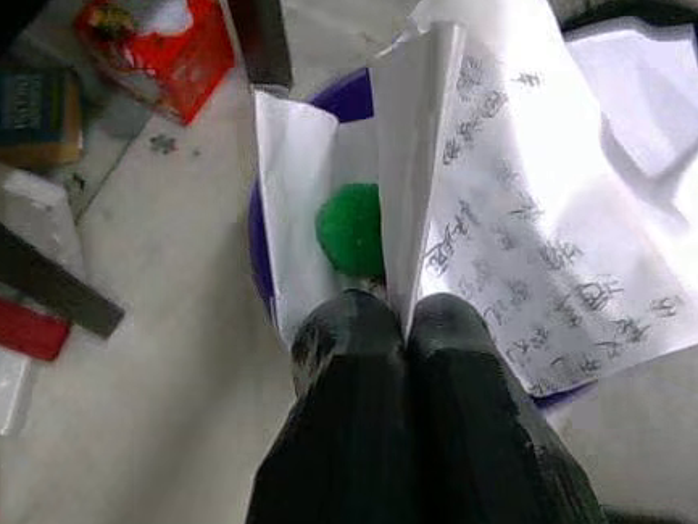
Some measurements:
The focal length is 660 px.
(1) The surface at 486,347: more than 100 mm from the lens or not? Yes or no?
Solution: no
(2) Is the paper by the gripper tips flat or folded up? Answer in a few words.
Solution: Folded up
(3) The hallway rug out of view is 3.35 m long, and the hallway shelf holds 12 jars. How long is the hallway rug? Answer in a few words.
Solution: 3.35 m
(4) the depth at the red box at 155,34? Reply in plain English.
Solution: Roughly 746 mm.
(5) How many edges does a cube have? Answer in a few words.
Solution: 12 edges
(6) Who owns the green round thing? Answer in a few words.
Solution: Can't tell from the photo
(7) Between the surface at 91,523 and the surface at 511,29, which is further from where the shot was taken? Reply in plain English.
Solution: The more distant is the surface at 91,523.
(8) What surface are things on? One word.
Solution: Floor
